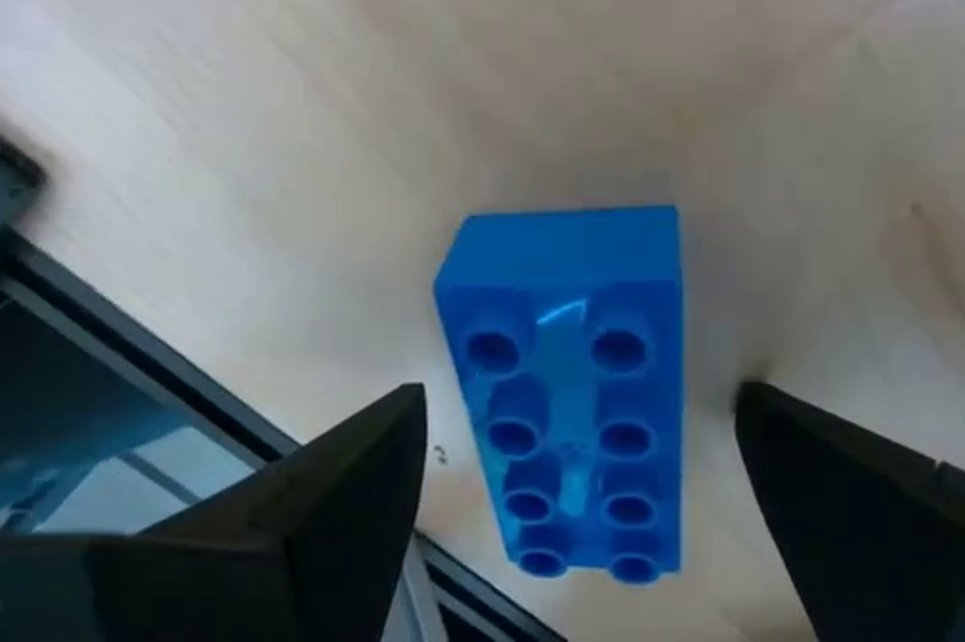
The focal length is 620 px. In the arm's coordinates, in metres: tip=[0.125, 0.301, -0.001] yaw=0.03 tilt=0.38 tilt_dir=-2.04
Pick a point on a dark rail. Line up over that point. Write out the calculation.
Dark rail: at (180, 385)
Where the gripper would land: (583, 406)
Offset right in the image ≈ -0.070 m
Offset up in the image ≈ 0.004 m
Image right, in the arm's axes = (cos(yaw), sin(yaw)) = (cos(0.03), sin(0.03)) = (1.000, 0.030)
Image up, in the arm's axes = (-sin(yaw), cos(yaw)) = (-0.030, 1.000)
Move = offset right × image right + offset up × image up = -0.070 × (1.000, 0.030) + 0.004 × (-0.030, 1.000) = (-0.070, 0.002) m
Target = tip + move = (0.125, 0.301) + (-0.070, 0.002) = (0.055, 0.303) m
Distance to move = √((-0.070)² + 0.002²) = 0.070 m
Lined up to begin with (within 0.02 m)? 0.070 ≥ 0.02, so no
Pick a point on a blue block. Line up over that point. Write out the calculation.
Blue block: at (570, 394)
Where the gripper would land: (583, 406)
Offset right in the image ≈ -0.001 m
Offset up in the image ≈ 0.023 m
Image right, in the arm's axes = (cos(yaw), sin(yaw)) = (cos(0.03), sin(0.03)) = (1.000, 0.030)
Image up, in the arm's axes = (-sin(yaw), cos(yaw)) = (-0.030, 1.000)
Move = offset right × image right + offset up × image up = -0.001 × (1.000, 0.030) + 0.023 × (-0.030, 1.000) = (-0.002, 0.023) m
Target = tip + move = (0.125, 0.301) + (-0.002, 0.023) = (0.123, 0.324) m
Distance to move = √((-0.002)² + 0.023²) = 0.023 m
Lined up to begin with (within 0.02 m)? 0.023 ≥ 0.02, so no
